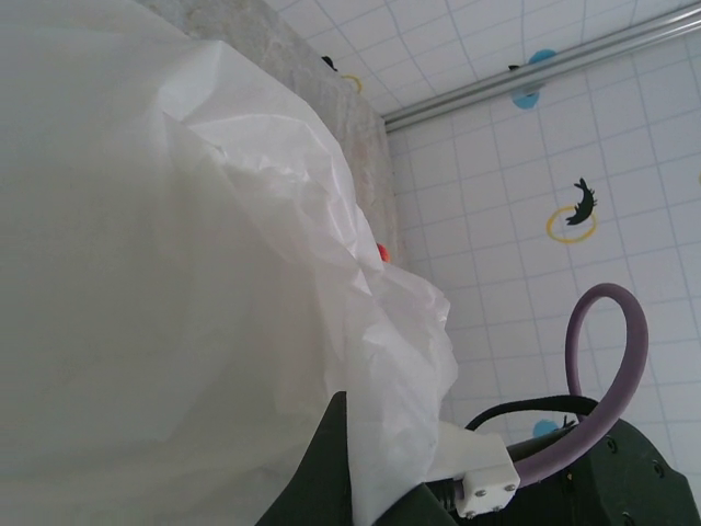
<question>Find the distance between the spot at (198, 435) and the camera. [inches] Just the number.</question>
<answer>7</answer>
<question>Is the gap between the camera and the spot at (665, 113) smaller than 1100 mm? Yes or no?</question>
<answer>yes</answer>
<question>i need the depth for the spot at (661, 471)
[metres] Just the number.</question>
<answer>0.17</answer>
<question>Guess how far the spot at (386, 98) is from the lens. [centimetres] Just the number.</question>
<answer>83</answer>
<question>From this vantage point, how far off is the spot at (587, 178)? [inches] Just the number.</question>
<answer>30</answer>
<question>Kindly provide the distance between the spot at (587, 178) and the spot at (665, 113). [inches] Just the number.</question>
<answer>6</answer>
